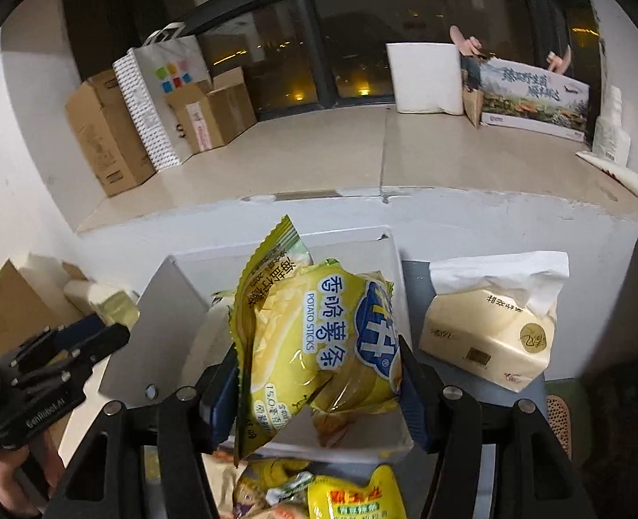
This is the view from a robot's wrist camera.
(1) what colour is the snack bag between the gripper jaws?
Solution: It's mostly yellow.
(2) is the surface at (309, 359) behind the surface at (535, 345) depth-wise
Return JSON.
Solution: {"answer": false}
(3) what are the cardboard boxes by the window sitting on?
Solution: a beige tiled windowsill
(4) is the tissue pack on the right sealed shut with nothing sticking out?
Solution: No, it's open and white tissue is sticking out of the top.
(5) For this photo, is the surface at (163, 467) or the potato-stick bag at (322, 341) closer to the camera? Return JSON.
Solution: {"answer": "surface at (163, 467)"}
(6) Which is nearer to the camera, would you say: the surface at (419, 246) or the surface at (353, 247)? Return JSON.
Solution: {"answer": "surface at (353, 247)"}
